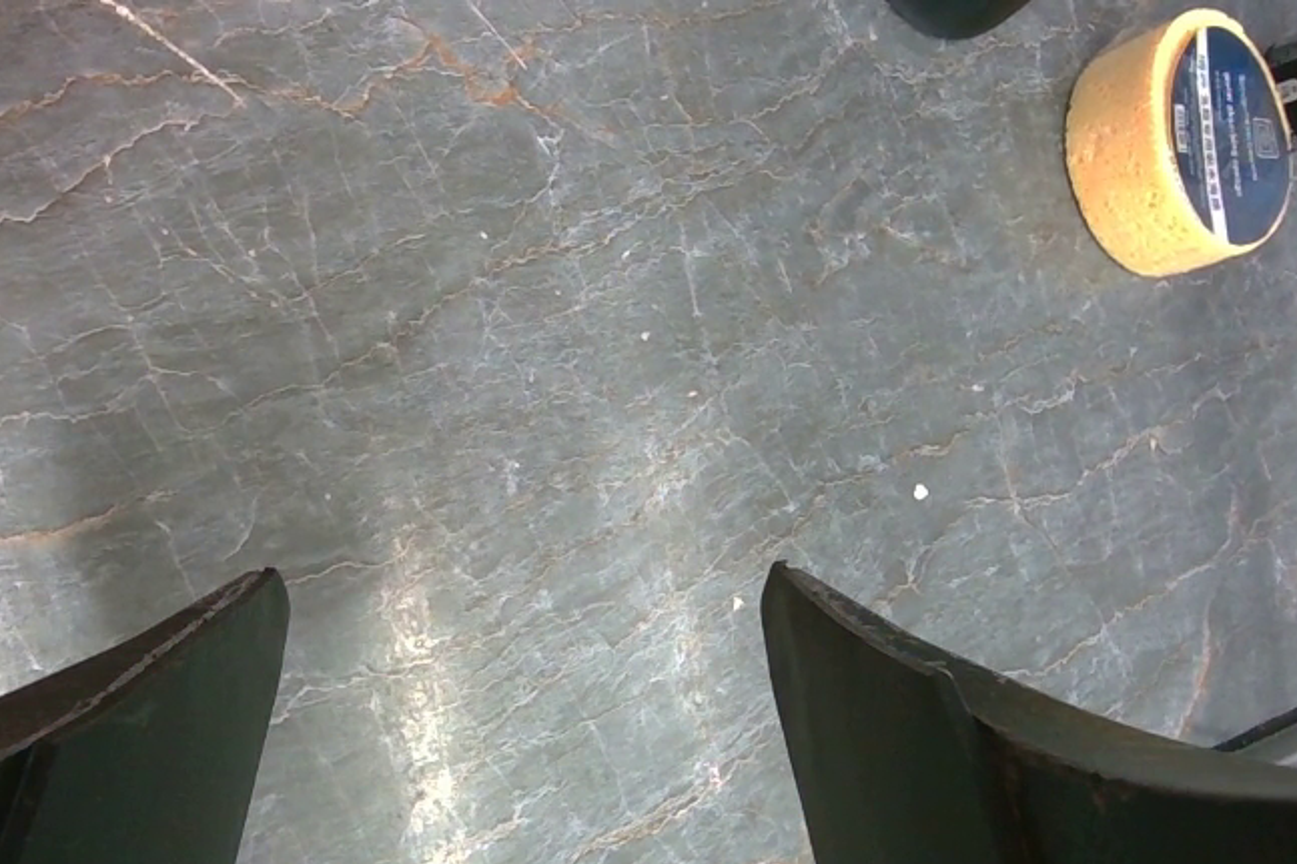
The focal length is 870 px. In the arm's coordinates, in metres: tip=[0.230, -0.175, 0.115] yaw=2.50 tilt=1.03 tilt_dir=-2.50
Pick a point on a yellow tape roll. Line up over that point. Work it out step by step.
Yellow tape roll: pixel (1173, 149)
Where the gripper would land: (367, 578)
Error right in the picture: about 0.319 m
Error up in the picture: about 0.171 m
Picture right, in the arm's axes = (cos(yaw), sin(yaw)) = (cos(2.50), sin(2.50)) = (-0.801, 0.598)
Picture up, in the arm's axes = (-sin(yaw), cos(yaw)) = (-0.598, -0.801)
Move = error right * picture right + error up * picture up = 0.319 * (-0.801, 0.598) + 0.171 * (-0.598, -0.801) = (-0.358, 0.054) m
New position = tip + move = (0.230, -0.175) + (-0.358, 0.054) = (-0.128, -0.121) m
Distance to move = sqrt((-0.358)^2 + 0.054^2) = 0.362 m
Lined up to begin with (within 0.02 m)? 0.362 >= 0.02, so no
